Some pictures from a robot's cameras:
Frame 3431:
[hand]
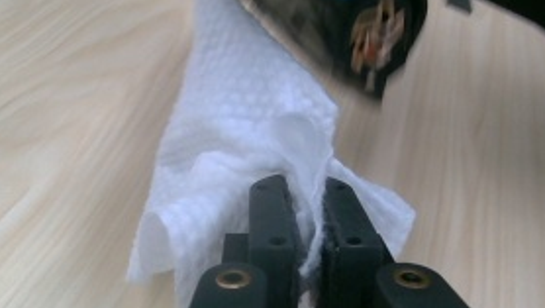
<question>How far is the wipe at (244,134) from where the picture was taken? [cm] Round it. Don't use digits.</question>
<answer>twelve centimetres</answer>
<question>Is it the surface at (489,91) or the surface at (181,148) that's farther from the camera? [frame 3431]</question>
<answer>the surface at (489,91)</answer>
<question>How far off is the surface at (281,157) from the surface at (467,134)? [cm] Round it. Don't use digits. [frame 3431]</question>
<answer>sixteen centimetres</answer>
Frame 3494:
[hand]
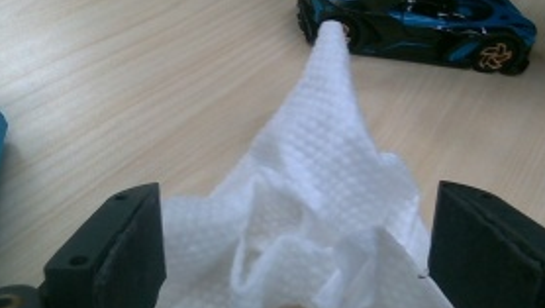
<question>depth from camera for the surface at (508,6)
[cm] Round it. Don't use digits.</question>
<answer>twenty-six centimetres</answer>
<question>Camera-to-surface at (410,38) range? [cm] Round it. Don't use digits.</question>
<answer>twenty-four centimetres</answer>
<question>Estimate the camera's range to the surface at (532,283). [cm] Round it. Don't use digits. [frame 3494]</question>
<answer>seven centimetres</answer>
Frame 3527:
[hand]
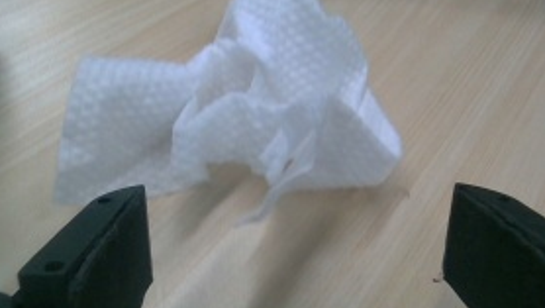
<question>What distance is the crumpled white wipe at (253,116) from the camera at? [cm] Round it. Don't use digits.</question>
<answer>eleven centimetres</answer>
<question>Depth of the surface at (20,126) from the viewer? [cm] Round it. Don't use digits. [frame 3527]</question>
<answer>sixteen centimetres</answer>
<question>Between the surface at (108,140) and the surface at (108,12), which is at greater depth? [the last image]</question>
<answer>the surface at (108,12)</answer>
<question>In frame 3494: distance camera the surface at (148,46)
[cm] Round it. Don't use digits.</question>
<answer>twenty-three centimetres</answer>
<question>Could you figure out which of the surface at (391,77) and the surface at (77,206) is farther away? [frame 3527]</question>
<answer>the surface at (391,77)</answer>
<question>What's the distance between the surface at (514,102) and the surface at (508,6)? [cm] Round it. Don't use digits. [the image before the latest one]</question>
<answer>six centimetres</answer>
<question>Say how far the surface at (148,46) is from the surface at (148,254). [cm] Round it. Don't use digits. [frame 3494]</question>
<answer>seventeen centimetres</answer>
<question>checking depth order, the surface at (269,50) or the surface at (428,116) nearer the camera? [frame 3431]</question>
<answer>the surface at (269,50)</answer>
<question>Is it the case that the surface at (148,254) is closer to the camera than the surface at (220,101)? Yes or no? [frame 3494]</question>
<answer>yes</answer>
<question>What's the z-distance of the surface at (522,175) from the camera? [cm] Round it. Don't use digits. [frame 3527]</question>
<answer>seventeen centimetres</answer>
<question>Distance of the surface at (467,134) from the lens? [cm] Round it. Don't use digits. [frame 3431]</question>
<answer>twenty-three centimetres</answer>
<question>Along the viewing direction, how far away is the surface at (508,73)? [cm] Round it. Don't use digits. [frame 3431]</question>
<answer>twenty-nine centimetres</answer>
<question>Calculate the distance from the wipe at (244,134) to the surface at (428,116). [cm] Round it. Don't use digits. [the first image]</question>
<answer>fifteen centimetres</answer>
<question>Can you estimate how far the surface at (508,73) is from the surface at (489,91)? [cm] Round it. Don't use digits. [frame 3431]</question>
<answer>four centimetres</answer>
